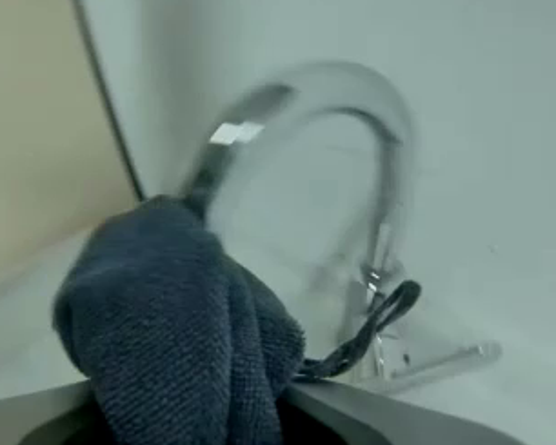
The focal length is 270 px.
For the log: distance between the cloth @ column 177, row 346 and the surface at column 300, row 0?
1: 21 inches 2: 12 inches
Answer:
2
What distance separates the surface at column 289, row 175 from the camera?
1: 29 inches 2: 7 inches 3: 3 inches 4: 14 inches
Answer:
4
Is the surface at column 300, row 0 further back in the scene than the surface at column 146, row 344?
1: Yes 2: No
Answer:
1
Which object has the greater depth, the surface at column 304, row 298 or the cloth @ column 177, row 346?
1: the surface at column 304, row 298 2: the cloth @ column 177, row 346
Answer:
1
